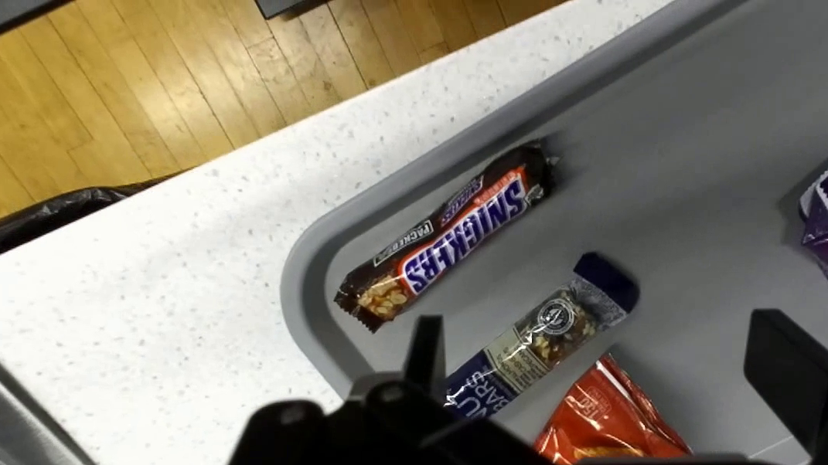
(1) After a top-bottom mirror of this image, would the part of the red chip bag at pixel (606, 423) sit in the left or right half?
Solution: right
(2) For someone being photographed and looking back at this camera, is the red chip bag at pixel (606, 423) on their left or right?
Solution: left
